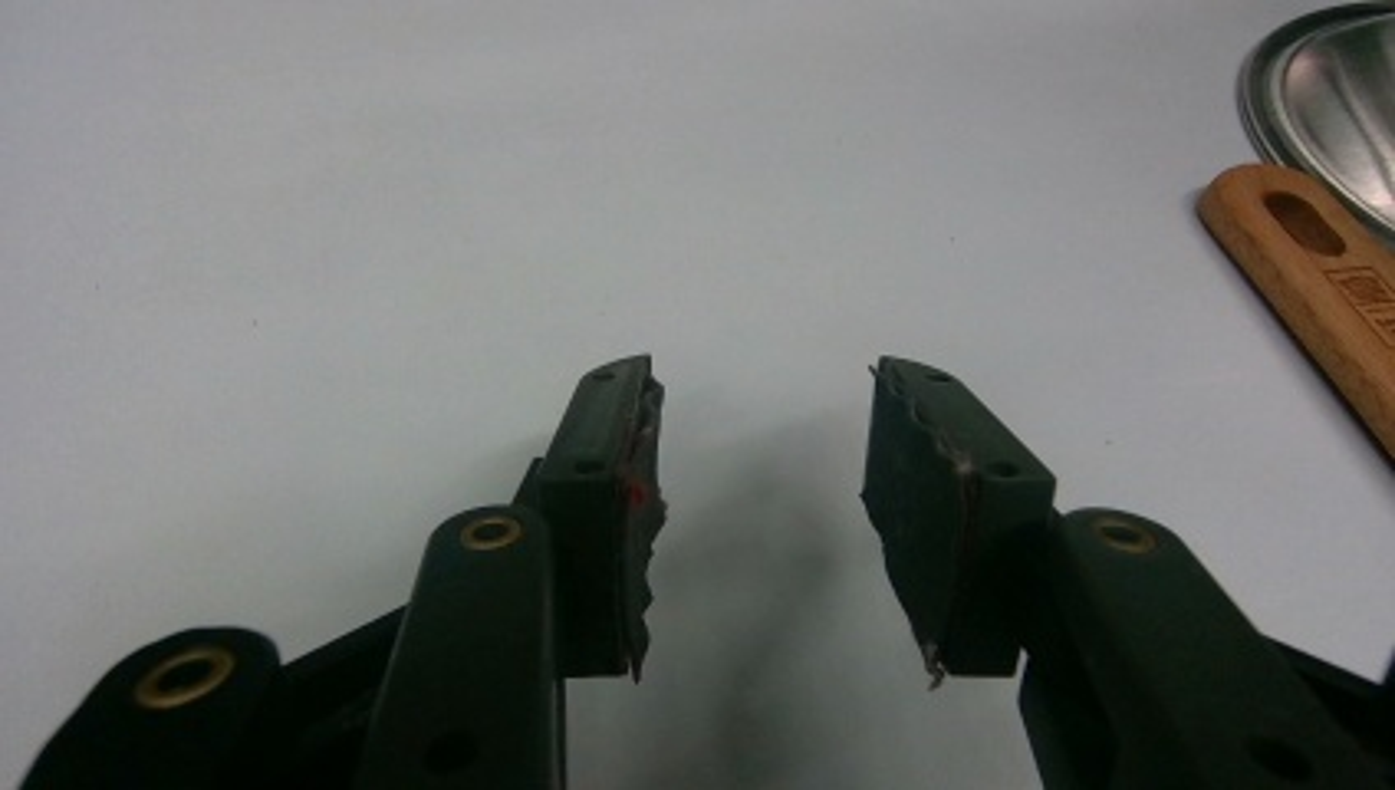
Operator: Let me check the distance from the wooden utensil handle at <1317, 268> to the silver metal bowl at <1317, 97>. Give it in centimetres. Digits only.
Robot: 7.8
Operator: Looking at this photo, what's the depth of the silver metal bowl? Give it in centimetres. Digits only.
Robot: 18.7
